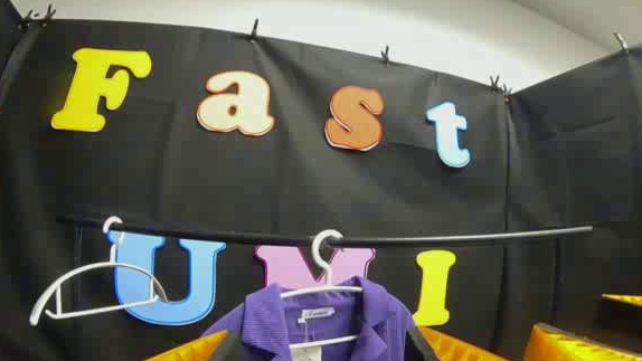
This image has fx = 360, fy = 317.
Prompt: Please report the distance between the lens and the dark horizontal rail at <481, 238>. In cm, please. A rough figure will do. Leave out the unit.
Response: 48

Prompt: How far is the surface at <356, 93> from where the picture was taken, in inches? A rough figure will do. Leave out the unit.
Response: 47

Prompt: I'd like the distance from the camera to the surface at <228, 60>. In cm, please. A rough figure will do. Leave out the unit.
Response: 111

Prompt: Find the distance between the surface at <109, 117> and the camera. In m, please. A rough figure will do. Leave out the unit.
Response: 0.94

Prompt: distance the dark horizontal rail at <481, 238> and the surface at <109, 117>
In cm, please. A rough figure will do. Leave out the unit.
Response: 104

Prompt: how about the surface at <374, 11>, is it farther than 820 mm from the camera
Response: Yes

